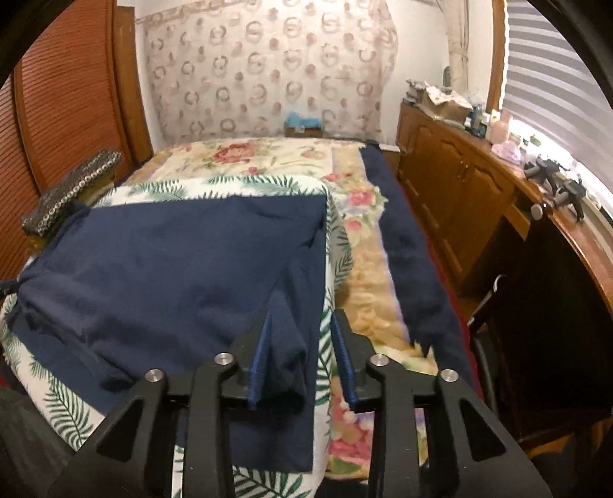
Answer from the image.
depth of the surface at <192, 181>:
0.42 m.
the surface at <371, 180> depth value:
0.98 m.
range to the surface at <342, 57>:
1.43 m.
Euclidean the surface at <422, 76>–the surface at <313, 114>:
1.11 m.
the surface at <431, 416> depth value:
0.06 m.
the surface at <422, 76> distance from viewpoint:
1.45 m.
